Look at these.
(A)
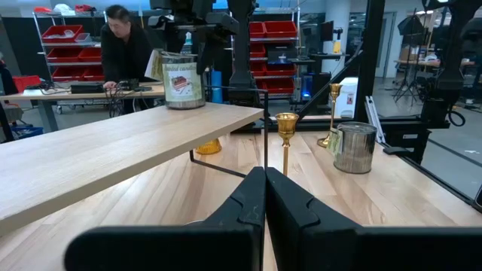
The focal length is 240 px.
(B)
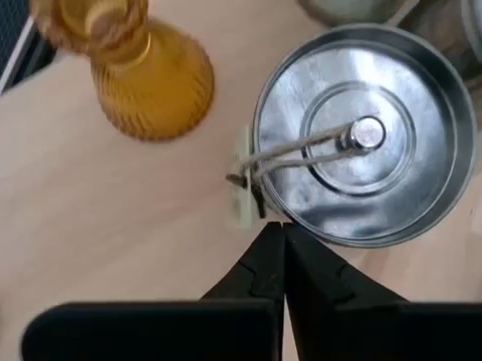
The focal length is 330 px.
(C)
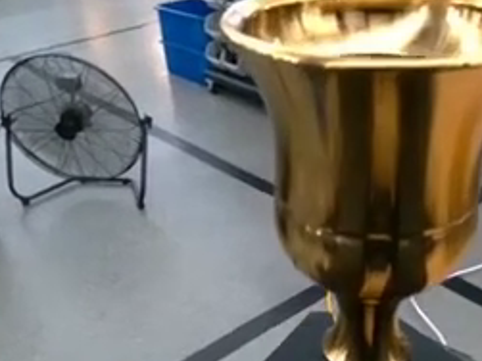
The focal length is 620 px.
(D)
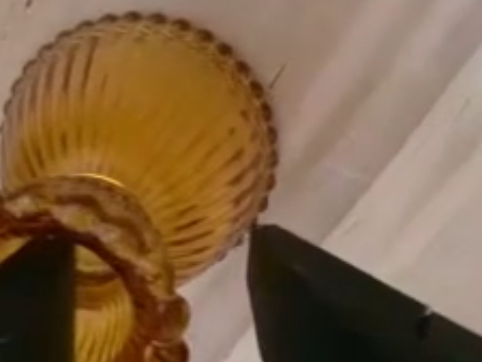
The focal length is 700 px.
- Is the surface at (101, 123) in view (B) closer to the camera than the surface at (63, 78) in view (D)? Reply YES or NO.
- NO.
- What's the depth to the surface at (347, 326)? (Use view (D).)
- 76 mm.
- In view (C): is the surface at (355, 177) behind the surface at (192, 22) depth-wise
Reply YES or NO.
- NO.
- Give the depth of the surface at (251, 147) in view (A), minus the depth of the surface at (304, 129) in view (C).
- 577 mm.
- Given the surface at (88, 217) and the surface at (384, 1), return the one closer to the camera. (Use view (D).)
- The surface at (88, 217).
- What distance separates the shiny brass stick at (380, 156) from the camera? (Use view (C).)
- 68 mm.
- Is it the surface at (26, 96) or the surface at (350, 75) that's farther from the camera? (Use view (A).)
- The surface at (26, 96).
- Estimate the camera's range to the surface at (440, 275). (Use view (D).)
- 182 mm.
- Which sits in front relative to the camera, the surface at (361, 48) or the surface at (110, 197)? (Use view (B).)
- The surface at (361, 48).
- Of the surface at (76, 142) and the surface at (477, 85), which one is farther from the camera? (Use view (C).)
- The surface at (76, 142).
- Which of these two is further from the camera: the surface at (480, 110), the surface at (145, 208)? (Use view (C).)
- The surface at (145, 208).
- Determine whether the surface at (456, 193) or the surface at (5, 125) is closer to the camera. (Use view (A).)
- The surface at (456, 193).
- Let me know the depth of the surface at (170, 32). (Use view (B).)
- 165 mm.
